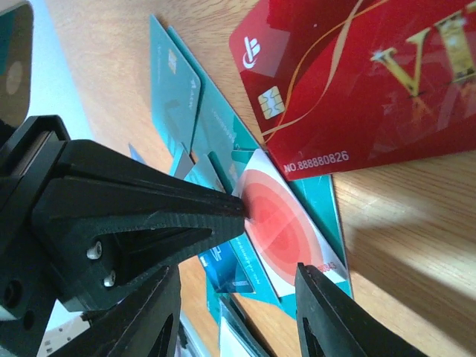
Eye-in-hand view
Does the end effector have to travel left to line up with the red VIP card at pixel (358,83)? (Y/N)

N

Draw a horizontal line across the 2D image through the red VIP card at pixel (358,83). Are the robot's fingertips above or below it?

below

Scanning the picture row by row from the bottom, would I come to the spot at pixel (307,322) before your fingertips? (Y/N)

Y

